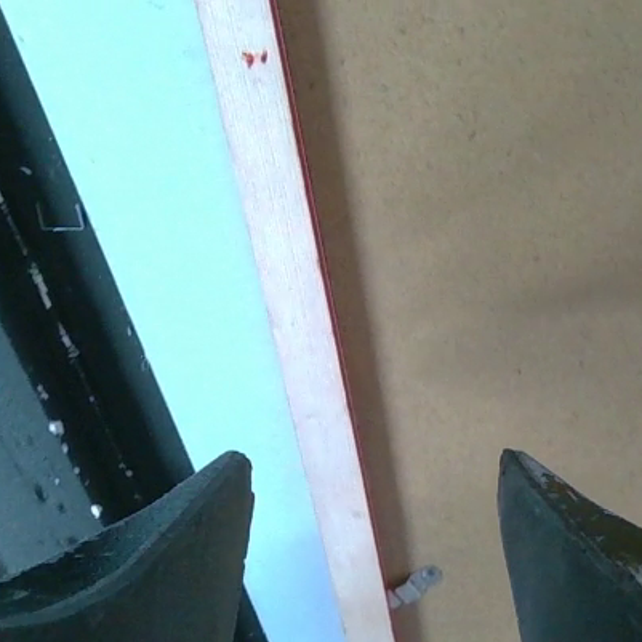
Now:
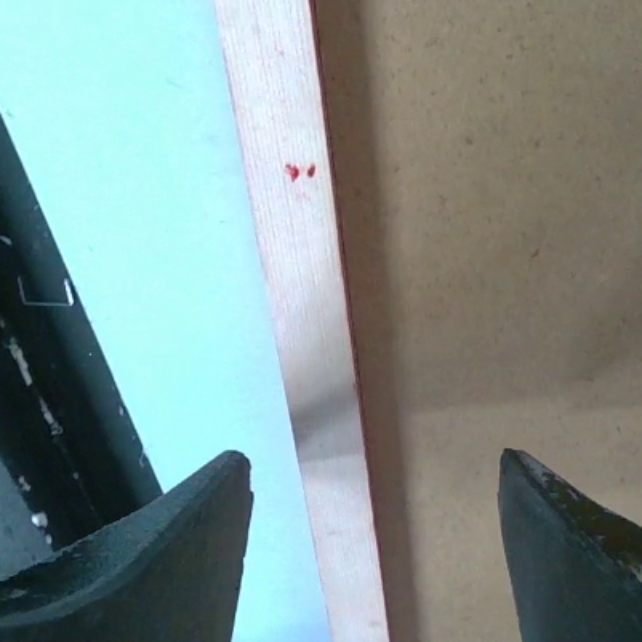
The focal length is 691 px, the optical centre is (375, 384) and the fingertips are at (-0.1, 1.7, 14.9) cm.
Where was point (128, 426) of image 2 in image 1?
[136, 346]
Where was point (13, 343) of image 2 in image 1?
[34, 268]
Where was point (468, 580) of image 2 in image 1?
[446, 474]
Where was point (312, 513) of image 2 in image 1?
[291, 394]
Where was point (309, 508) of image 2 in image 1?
[287, 389]
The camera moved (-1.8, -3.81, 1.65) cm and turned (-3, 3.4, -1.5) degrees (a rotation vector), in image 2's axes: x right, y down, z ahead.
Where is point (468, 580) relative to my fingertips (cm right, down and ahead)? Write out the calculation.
Same point in image 1: (446, 474)
Lens distortion: small
Corrected for the turn = (446, 474) rotated by (3, -3.4, 1.5) degrees = (403, 438)
Disparity in y = 438 - 580 = -142 px
Pixels from centre = 438 - 384 = 54 px
Depth = (focal length · move down - pixels from centre · move ahead) / disparity = (691 · (-3.81) - 54 · 1.65) / (-142) = (-2632.71 - 89.1) / (-142) = -2721.81 / (-142) = 19.2 cm
Right of the camera = (x - centre x) · depth / focal length = (468 - 375) · 19.2 / 691 = 2.6 cm
Down from the camera = (y - centre y) · depth / focal length = (580 - 384) · 19.2 / 691 = 5.4 cm
Offset = (right, down, depth) - fingertips = (2.6, 5.4, 19.2) - (-0.1, 1.7, 14.9) = (2.7, 3.7, 4.3) cm
Between the fingers? no
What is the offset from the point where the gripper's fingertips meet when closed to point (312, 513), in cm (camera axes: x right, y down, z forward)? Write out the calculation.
Same point in image 1: (291, 394)
Lens distortion: small
Corrected for the turn = (291, 394) rotated by (3, -3.4, 1.5) degrees = (249, 355)
Disparity in y = 355 - 513 = -158 px
Pixels from centre = 355 - 384 = -29 px
Depth = (focal length · move down - pixels from centre · move ahead) / disparity = (691 · (-3.81) - (-29) · 1.65) / (-158) = (-2632.71 - (-47.85)) / (-158) = -2584.86 / (-158) = 16.4 cm
Right of the camera = (x - centre x) · depth / focal length = (312 - 375) · 16.4 / 691 = -1.5 cm
Down from the camera = (y - centre y) · depth / focal length = (513 - 384) · 16.4 / 691 = 3.1 cm
Offset = (right, down, depth) - fingertips = (-1.5, 3.1, 16.4) - (-0.1, 1.7, 14.9) = (-1.4, 1.4, 1.5) cm
Between the fingers? no
